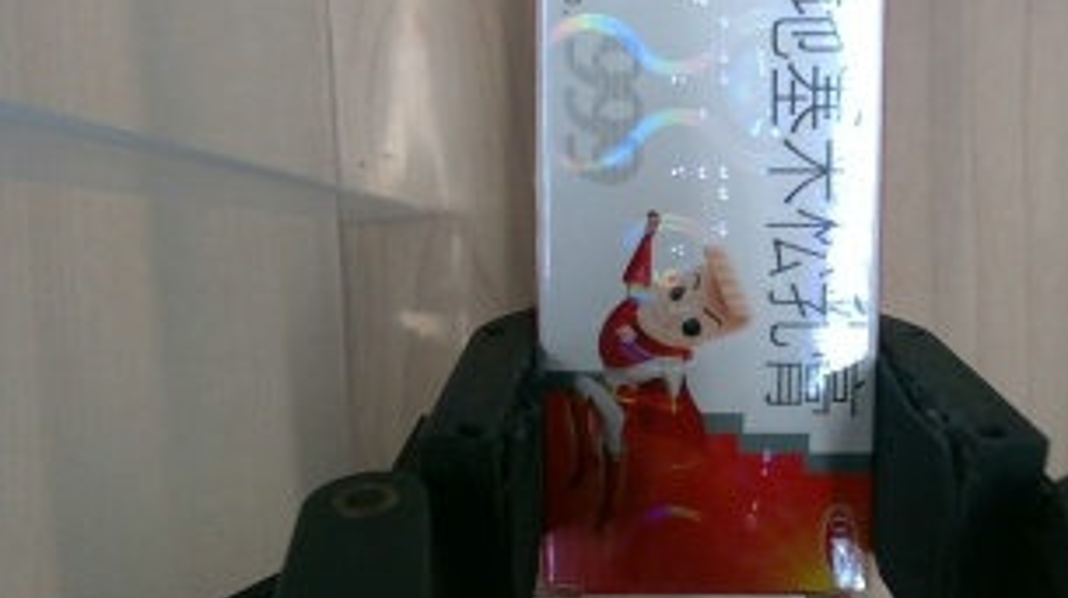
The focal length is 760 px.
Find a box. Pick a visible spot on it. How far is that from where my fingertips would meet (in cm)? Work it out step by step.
Where the fingertips would meet: at (689, 365), depth ≈ 11.2 cm
Box: at (709, 1), depth ≈ 8.6 cm
Forward = object depth − fingertip depth = 8.6 − 11.2 = -2.6 cm
Right of the fingertips ≈ 0.0 cm
Down from the fingertips ≈ -4.3 cm
Total distance = √(forward² + right² + down²) = √((-2.6)² + 0.0² + (-4.3)²) = 5.0 cm
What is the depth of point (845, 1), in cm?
8.5
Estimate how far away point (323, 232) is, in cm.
13.6
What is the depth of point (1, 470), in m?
0.141
